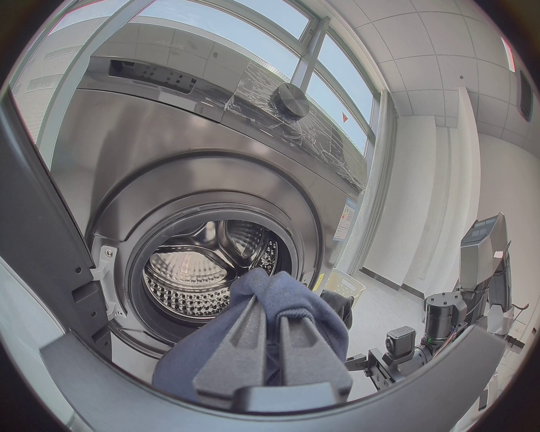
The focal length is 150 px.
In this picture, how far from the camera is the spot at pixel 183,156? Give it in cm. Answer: 14.7 centimetres
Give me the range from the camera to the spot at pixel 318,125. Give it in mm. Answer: 225 millimetres
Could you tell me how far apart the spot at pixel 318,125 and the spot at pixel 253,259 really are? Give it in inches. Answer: 20.9 inches
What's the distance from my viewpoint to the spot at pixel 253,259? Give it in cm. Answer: 60.1 centimetres
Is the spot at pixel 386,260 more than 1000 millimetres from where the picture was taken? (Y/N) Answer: Y
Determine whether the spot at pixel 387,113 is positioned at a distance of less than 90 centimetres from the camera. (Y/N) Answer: N
